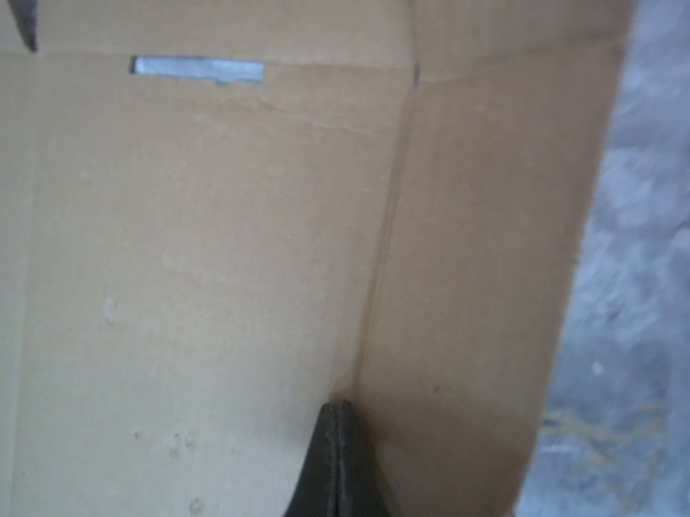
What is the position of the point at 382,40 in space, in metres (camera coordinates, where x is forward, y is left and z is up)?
(0.086, -0.011, 0.061)

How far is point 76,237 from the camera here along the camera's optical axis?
0.345 ft

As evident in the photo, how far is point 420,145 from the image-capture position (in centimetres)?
8.6

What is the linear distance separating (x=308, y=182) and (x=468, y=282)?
0.186 ft

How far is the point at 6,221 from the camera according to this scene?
0.108 meters

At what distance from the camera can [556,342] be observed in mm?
85

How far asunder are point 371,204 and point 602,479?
0.098 metres

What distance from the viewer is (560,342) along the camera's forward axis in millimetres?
85

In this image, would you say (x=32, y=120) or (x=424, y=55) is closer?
(x=424, y=55)

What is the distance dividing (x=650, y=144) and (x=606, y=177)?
0.47 inches

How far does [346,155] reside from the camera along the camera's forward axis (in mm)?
90

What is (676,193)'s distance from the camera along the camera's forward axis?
78mm

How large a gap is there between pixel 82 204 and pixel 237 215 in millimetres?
62

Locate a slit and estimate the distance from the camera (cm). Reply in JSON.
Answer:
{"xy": [198, 70], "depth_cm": 9.6}

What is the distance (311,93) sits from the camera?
91 mm

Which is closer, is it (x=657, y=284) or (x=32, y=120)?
(x=657, y=284)

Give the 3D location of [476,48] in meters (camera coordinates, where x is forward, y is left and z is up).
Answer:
(0.080, -0.036, 0.054)
